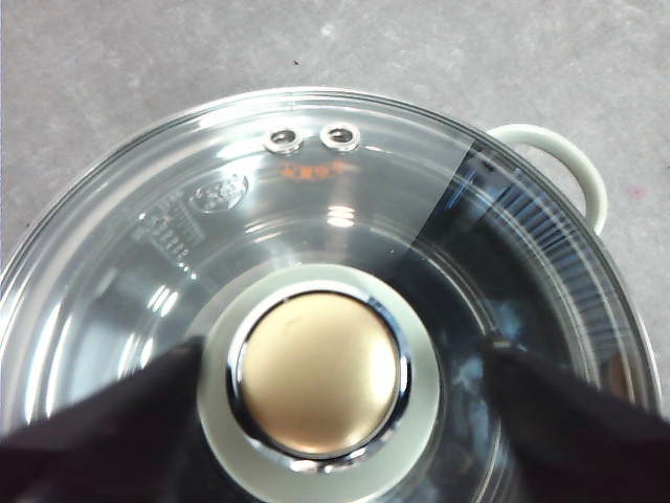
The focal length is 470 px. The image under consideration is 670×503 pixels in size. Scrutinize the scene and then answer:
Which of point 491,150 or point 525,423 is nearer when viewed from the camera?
point 525,423

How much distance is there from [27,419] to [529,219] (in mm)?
208

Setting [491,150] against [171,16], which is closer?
[491,150]

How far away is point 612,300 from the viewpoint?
18.4 centimetres

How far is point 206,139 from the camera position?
202 millimetres

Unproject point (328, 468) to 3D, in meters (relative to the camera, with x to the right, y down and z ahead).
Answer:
(-0.004, 0.052, 0.113)

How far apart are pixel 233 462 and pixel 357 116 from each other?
145 millimetres

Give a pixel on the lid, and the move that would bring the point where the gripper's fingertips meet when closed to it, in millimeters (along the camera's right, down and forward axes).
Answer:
(315, 210), offset (-13, -46, 86)

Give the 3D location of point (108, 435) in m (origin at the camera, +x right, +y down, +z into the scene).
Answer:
(-0.042, 0.033, 0.085)

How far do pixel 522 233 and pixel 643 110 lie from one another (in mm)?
267

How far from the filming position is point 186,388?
11.6 centimetres

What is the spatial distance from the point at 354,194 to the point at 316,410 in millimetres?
120

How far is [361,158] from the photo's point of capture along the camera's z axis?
0.209 m

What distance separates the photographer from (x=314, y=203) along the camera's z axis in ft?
0.715

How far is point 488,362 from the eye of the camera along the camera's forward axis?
125 mm

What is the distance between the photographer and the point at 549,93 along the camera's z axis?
0.385m

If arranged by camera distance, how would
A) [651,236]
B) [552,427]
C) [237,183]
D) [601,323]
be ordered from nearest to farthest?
[552,427] → [601,323] → [237,183] → [651,236]

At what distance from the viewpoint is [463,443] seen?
194 mm
